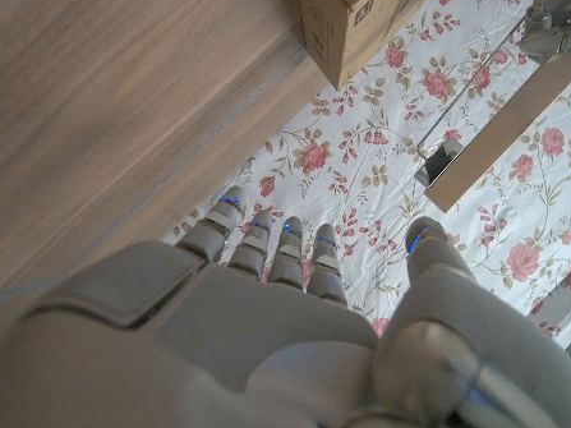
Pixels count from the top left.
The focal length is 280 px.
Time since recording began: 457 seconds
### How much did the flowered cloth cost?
Can't tell from the photo.

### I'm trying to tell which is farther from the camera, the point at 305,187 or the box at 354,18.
point at 305,187

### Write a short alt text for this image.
A grey robotic hand reaches over a white cloth printed with pink flowers, beside a wooden surface.

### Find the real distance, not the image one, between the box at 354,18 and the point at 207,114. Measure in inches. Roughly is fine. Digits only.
7

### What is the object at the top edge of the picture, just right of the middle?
It is a brown cardboard box, only partly in view.

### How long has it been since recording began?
It has been 457 seconds since recording began.

